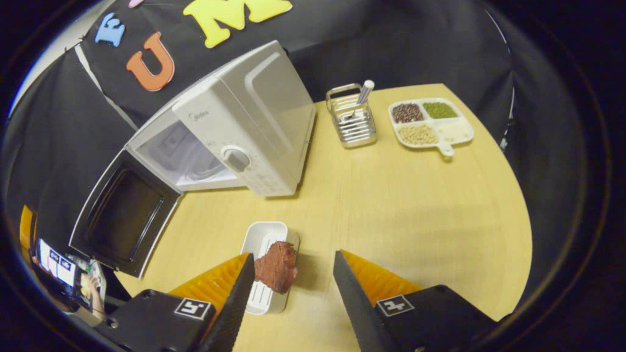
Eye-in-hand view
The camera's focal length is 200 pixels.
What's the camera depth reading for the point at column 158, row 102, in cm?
Roughly 64.5 cm.

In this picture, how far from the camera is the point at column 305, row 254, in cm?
Approximately 26.5 cm.

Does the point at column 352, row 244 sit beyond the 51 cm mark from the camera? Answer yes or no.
No.

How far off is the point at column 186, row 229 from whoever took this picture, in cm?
Maybe 39.2 cm.

